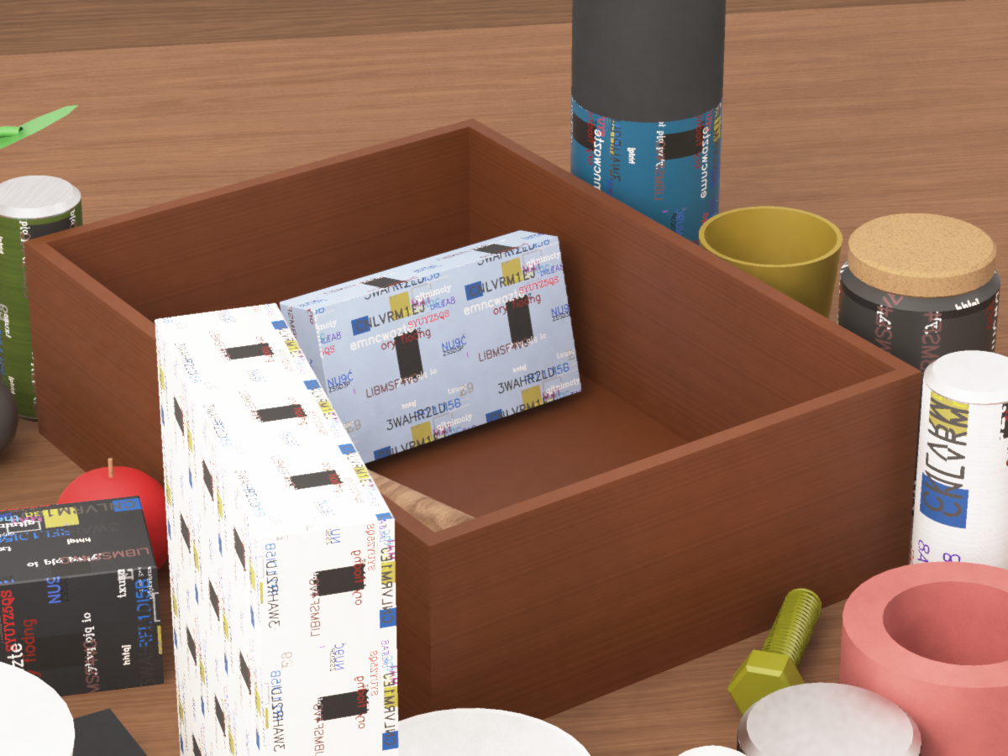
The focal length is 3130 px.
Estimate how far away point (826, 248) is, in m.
1.759
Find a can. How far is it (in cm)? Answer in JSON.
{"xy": [963, 461], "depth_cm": 154.9}
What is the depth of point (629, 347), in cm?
178.4
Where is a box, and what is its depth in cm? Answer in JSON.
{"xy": [441, 342], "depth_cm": 173.6}
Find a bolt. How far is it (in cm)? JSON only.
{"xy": [778, 652], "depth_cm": 152.8}
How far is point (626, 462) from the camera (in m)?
1.741
